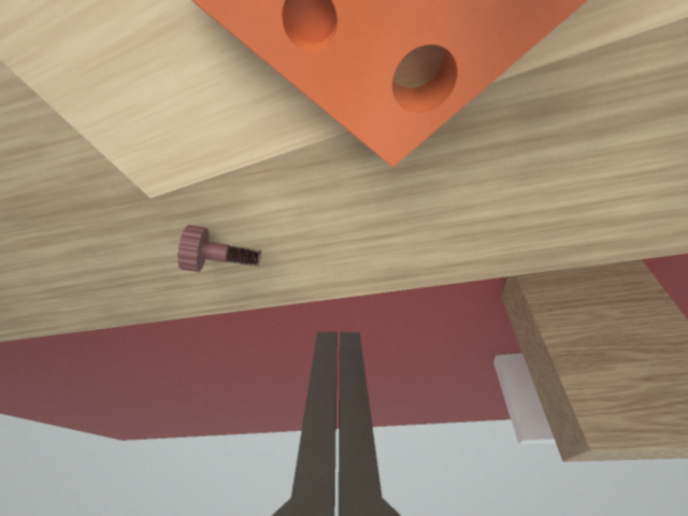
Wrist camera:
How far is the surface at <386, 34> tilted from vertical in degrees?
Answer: About 90 deg
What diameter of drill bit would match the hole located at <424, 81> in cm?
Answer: About 1.9 centimetres
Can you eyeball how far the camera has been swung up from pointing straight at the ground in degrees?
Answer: About 51 deg
